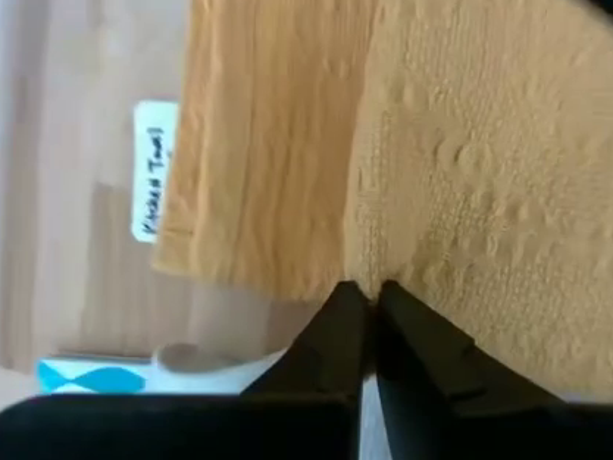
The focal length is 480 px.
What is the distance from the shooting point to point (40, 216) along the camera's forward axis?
184mm

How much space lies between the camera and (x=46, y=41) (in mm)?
176

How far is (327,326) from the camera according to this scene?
0.081 m

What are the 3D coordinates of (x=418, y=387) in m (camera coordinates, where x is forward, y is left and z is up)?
(0.070, -0.017, -0.023)

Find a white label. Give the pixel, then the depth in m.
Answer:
(153,171), 0.171 m

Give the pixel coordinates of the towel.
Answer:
(531,178)

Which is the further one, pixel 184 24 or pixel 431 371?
pixel 184 24

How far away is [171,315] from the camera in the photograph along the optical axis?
17.6 cm

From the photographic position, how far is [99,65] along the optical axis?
6.85 inches

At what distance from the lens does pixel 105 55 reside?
6.82 inches

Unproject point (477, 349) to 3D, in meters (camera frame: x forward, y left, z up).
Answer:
(0.073, -0.026, -0.018)

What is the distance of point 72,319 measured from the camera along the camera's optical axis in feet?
0.610

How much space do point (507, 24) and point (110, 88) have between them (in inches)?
5.31

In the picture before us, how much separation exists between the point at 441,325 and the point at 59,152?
159mm

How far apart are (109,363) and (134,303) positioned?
2.5 cm

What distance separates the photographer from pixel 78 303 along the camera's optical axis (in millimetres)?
185

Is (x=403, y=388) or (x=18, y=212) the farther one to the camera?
(x=18, y=212)

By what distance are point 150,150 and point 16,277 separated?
77mm

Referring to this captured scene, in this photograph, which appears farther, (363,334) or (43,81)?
(43,81)
